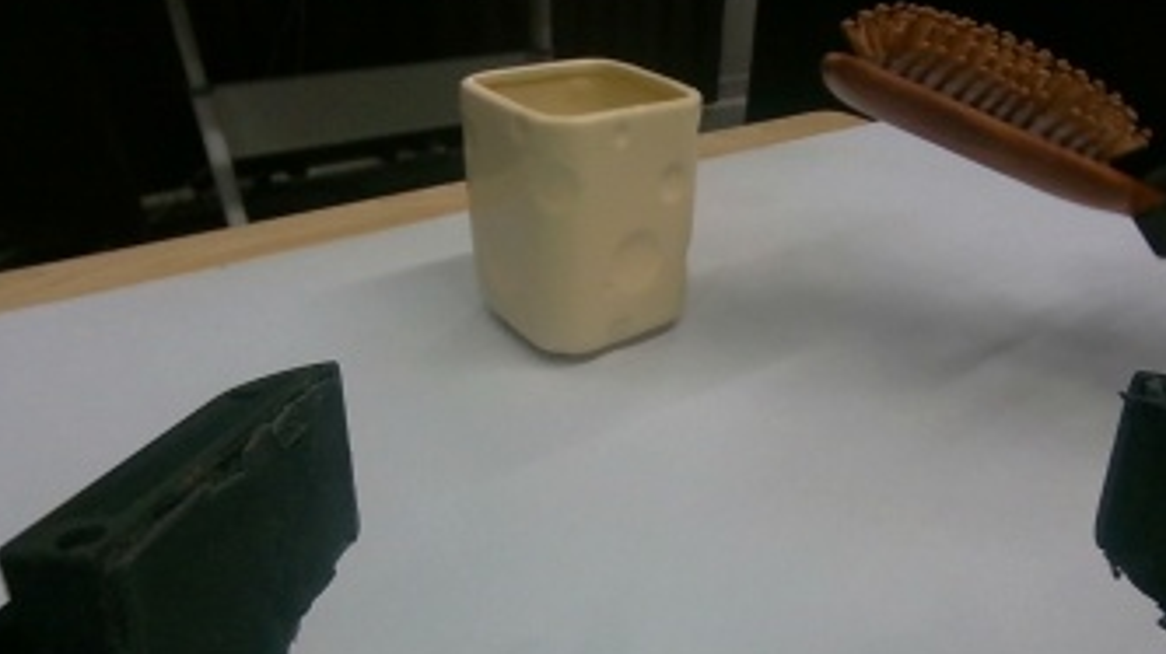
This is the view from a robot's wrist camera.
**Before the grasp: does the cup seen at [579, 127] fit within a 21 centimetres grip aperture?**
Yes

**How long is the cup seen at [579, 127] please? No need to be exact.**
14 centimetres

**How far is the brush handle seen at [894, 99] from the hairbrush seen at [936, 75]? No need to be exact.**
2 centimetres

